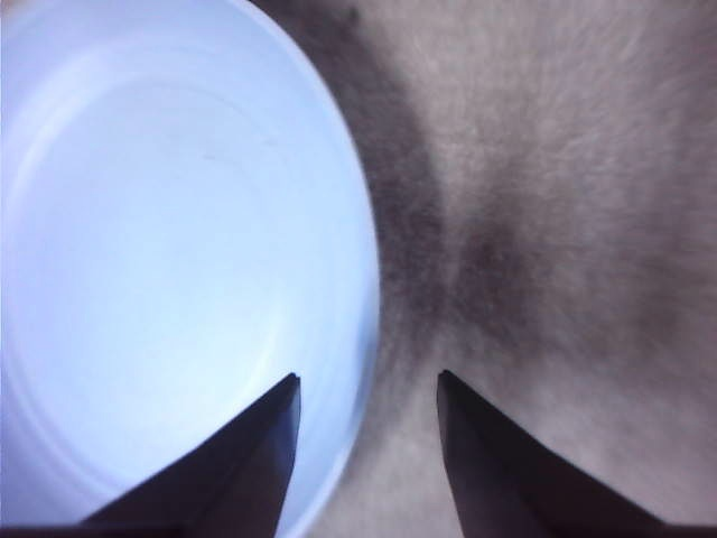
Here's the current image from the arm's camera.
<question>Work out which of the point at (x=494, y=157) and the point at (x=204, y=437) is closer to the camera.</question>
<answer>the point at (x=494, y=157)</answer>
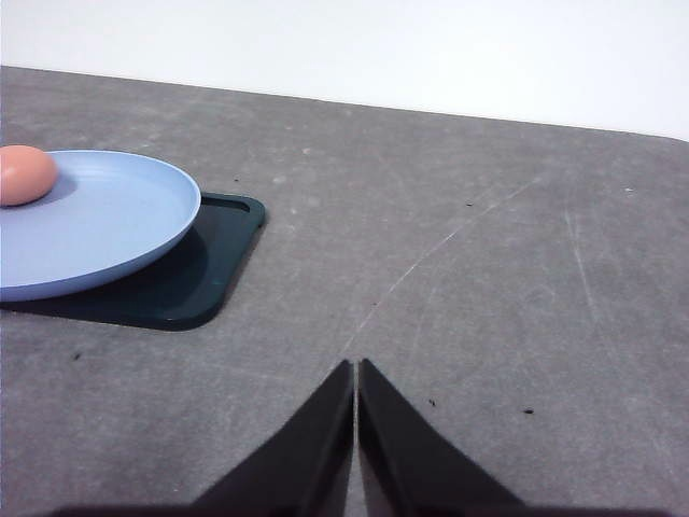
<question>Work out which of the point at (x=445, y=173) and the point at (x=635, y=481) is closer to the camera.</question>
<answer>the point at (x=635, y=481)</answer>
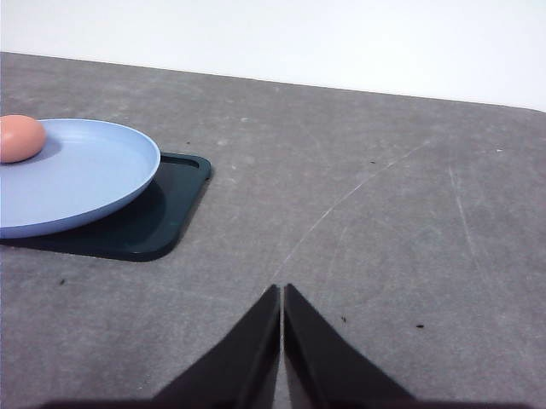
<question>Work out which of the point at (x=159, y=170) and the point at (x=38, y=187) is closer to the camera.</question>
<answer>the point at (x=38, y=187)</answer>
